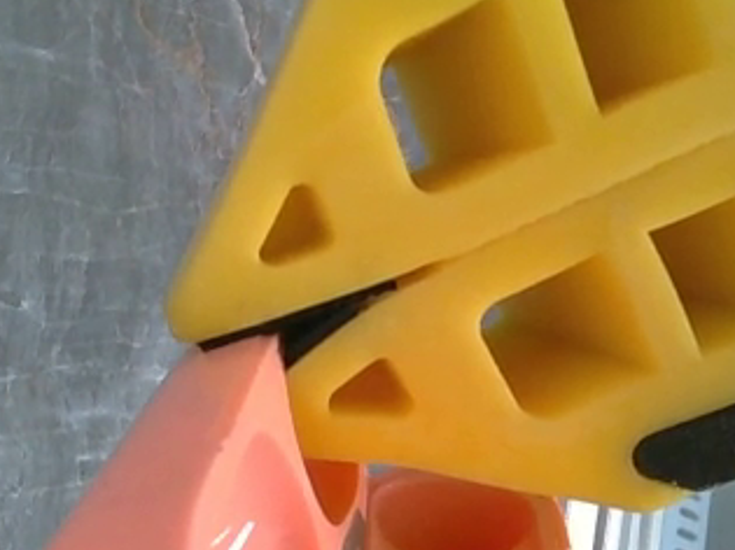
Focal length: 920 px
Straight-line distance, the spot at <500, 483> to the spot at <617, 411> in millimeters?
11
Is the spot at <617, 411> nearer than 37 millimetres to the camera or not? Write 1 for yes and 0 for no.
0
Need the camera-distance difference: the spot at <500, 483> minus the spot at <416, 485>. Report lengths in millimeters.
-20
